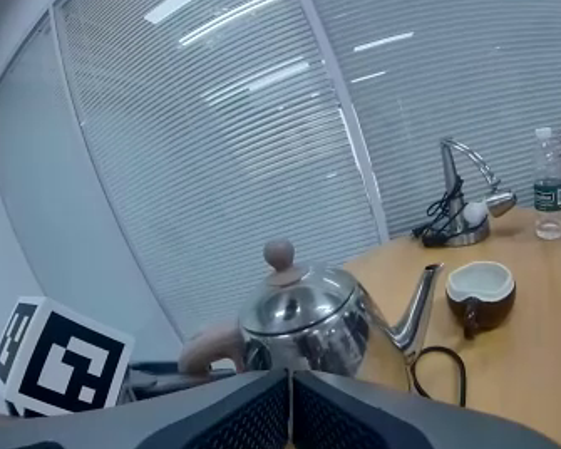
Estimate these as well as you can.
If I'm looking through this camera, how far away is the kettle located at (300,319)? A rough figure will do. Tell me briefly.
Roughly 16 centimeters.

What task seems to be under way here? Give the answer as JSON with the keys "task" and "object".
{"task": "probably picking up the kettle, perhaps to pour into the cup", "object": "kettle"}

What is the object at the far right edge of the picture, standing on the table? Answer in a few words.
A clear plastic bottle

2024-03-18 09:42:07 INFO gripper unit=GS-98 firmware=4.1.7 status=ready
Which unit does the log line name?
The log line names unit GS-98.

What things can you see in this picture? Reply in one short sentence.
I can see a shiny metal kettle, a small brown cup, a desk lamp with a black cord, a water bottle, a cube with a black-and-white marker, a wooden table and window blinds.

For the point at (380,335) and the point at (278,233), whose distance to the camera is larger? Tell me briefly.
It's the point at (278,233).

